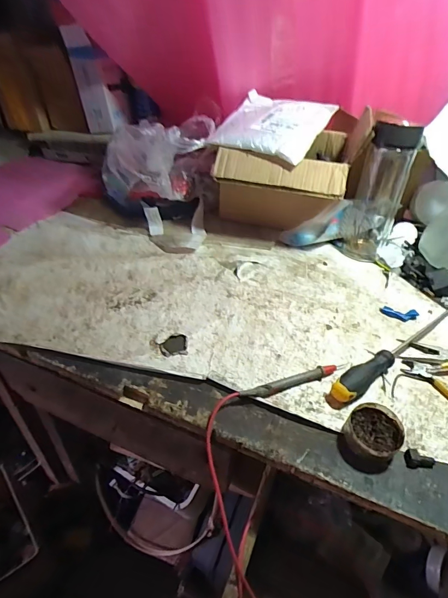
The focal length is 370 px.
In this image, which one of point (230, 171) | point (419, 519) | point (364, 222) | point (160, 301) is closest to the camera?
point (419, 519)

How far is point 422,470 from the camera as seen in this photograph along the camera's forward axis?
1.203 feet

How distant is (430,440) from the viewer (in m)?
0.39

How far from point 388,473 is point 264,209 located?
1.597 ft

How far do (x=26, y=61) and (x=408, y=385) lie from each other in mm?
1033

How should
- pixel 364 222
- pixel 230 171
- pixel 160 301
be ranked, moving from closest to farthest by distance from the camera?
pixel 160 301
pixel 230 171
pixel 364 222

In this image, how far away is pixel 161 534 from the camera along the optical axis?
85.6 centimetres

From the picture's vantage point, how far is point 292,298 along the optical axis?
55.6cm

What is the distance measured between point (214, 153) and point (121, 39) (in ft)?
0.98

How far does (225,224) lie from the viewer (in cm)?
72.5

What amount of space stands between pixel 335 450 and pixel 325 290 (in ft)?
0.84

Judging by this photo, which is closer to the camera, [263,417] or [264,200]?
[263,417]

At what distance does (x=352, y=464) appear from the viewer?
370 mm

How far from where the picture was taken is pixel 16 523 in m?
0.89

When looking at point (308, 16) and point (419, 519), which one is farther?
point (308, 16)

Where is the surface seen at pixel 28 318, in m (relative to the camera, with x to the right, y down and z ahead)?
(-0.258, 0.026, 0.486)

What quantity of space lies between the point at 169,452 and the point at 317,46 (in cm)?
72.9

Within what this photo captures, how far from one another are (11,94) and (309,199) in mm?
742

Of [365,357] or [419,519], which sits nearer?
[419,519]

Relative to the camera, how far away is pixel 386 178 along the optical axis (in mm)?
584

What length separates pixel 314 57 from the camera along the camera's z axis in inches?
26.80

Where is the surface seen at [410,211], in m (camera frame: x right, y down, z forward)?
(0.358, -0.168, 0.710)

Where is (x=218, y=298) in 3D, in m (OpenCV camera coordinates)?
(-0.008, 0.000, 0.544)
